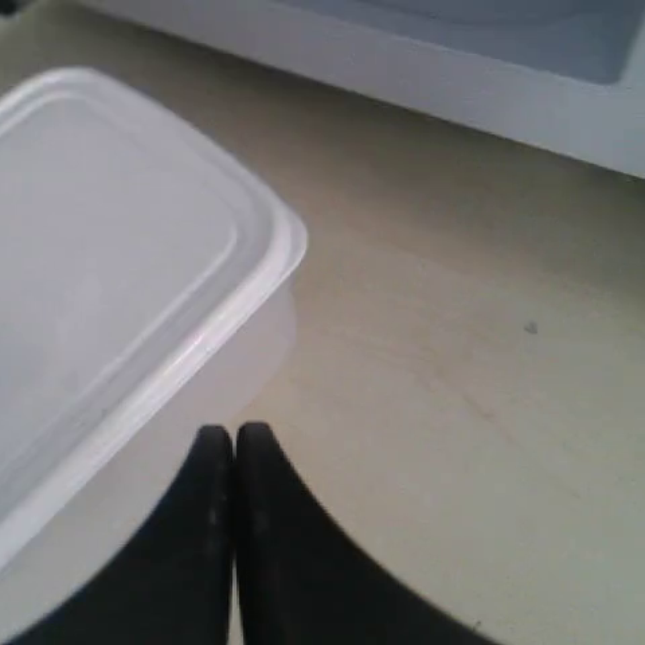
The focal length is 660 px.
Quick one: in the hand's frame, is the microwave at pixel (563,77) up or down from the tool line, and how far? Tell me briefly.
Answer:
A correction of 2.5 in up.
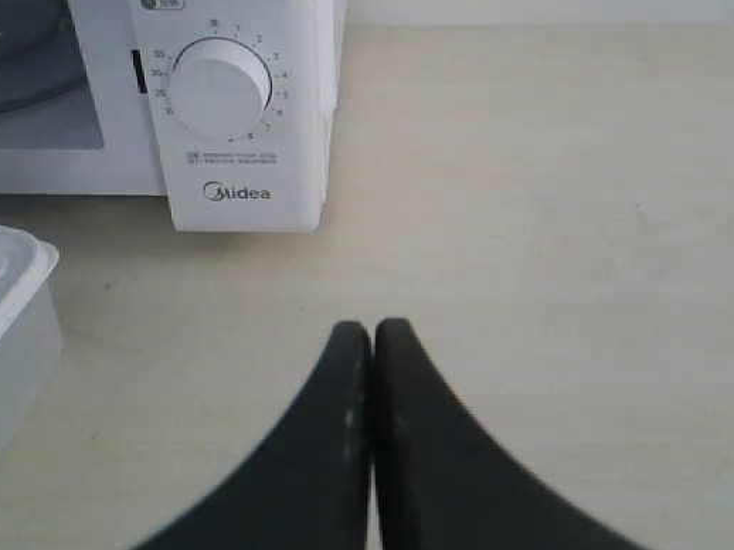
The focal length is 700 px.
Quick one: in the hand's frame, is the microwave at pixel (135,29) up or down from the tool line, and how far? Tell me briefly.
Answer:
A correction of 1.0 in up.
